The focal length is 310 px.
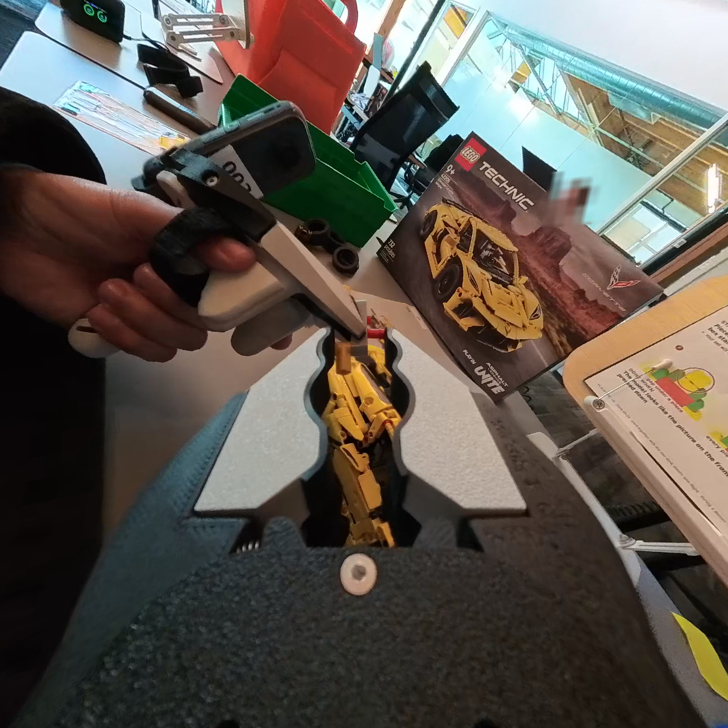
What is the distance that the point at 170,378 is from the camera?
230 millimetres

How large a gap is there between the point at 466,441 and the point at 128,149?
0.522 metres

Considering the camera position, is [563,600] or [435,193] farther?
[435,193]

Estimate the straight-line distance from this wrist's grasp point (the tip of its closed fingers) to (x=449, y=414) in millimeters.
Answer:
77

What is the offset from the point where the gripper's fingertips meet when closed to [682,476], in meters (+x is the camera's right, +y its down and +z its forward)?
(0.338, 0.135, 0.171)

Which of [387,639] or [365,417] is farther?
[365,417]

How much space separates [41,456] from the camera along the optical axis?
0.487 feet

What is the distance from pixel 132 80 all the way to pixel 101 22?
14.5 cm

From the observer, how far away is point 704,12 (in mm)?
2776

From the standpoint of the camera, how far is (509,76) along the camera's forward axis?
171.51 inches

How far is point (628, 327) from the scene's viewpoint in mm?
393

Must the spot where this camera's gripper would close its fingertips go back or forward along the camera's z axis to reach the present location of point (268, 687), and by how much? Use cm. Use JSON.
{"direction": "back", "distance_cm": 11.3}

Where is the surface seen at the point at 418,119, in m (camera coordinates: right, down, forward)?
(0.274, -1.238, 1.547)

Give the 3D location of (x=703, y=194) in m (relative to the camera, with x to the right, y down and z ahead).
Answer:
(3.378, -1.686, 3.036)

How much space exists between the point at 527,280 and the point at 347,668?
0.526 metres

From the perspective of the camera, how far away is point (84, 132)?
1.151 ft

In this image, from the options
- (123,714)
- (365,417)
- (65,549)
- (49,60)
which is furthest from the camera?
(49,60)

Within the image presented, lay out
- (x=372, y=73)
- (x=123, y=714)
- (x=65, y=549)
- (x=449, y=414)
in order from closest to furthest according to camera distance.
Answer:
(x=123, y=714) → (x=449, y=414) → (x=65, y=549) → (x=372, y=73)

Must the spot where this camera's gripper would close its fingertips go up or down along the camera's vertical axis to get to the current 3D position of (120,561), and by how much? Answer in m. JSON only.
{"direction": "down", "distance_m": 0.051}

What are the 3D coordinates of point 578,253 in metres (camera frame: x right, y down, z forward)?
(0.300, -0.155, 0.429)

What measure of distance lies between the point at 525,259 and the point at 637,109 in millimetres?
4795

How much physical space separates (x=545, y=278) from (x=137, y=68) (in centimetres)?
78.6

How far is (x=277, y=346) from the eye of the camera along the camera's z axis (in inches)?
7.63

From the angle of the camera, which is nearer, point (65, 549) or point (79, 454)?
point (65, 549)

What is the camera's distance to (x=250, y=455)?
0.244 feet

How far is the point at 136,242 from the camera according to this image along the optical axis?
15.7 centimetres

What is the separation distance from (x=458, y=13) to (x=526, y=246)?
710.2 centimetres
